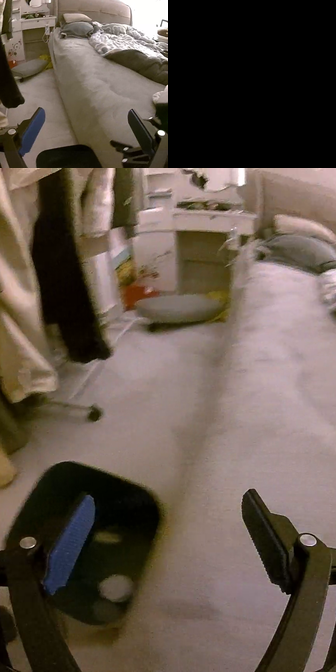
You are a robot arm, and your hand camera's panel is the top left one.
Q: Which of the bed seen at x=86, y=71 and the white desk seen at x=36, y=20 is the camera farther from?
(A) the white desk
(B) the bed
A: A
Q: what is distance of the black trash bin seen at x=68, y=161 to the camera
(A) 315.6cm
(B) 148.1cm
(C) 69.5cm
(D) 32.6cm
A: D
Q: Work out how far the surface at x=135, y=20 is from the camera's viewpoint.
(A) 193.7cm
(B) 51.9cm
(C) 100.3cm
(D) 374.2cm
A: A
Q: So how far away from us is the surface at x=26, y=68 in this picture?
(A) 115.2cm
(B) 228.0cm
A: A
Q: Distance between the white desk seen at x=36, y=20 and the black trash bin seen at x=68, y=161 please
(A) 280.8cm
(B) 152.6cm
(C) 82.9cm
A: B
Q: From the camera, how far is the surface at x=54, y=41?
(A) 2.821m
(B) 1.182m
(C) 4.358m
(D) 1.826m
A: B
